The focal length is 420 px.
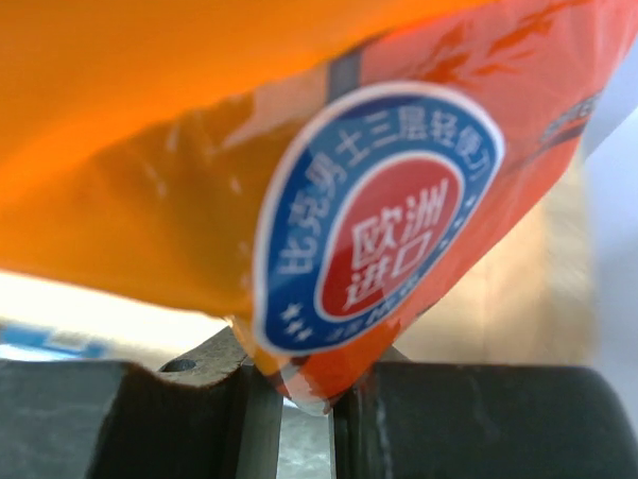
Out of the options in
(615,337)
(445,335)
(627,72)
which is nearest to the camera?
(445,335)

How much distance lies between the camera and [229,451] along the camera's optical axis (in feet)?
0.20

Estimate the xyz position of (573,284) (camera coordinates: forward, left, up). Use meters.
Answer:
(0.136, -0.084, -0.015)

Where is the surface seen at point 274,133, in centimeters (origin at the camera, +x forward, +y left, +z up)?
(5.5, 0.6, 1.4)

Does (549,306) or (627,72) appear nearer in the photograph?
(549,306)

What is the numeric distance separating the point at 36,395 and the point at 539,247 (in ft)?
0.50

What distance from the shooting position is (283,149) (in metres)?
0.06

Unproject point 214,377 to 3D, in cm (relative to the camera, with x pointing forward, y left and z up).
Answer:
(6.4, 1.6, -2.1)

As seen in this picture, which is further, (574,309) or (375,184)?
(574,309)

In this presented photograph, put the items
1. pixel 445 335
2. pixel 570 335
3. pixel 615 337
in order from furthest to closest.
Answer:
1. pixel 615 337
2. pixel 445 335
3. pixel 570 335

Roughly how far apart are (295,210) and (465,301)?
140mm

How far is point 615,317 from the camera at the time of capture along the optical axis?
47.9cm

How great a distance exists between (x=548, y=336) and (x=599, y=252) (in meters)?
0.48

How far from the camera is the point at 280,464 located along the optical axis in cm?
53.4

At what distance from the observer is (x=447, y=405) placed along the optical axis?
3.2cm

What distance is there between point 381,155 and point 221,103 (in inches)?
0.91

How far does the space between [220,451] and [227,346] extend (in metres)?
0.03

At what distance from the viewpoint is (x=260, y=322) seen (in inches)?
2.45

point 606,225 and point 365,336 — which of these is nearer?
point 365,336

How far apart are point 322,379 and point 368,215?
0.03 meters

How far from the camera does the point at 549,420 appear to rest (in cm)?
3.1

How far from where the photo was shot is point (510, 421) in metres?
0.03

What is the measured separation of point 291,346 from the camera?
0.219 ft
